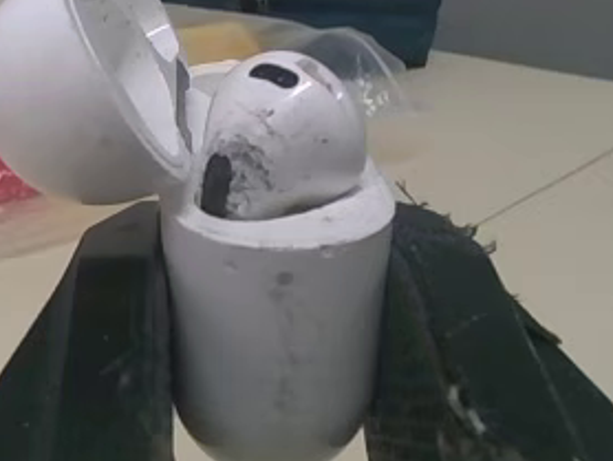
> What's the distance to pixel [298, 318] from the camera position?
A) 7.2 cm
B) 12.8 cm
A
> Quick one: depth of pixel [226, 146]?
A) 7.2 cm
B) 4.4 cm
A
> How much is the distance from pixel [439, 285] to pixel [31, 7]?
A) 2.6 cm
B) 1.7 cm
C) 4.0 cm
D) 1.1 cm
C
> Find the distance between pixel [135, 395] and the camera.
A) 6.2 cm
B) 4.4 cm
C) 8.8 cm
A
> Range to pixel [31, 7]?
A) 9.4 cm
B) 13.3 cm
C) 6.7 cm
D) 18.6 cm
C
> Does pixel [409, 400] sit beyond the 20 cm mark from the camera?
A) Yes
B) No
B
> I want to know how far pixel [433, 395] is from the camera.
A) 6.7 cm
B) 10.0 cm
A
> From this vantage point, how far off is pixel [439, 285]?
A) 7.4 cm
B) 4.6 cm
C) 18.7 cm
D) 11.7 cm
A
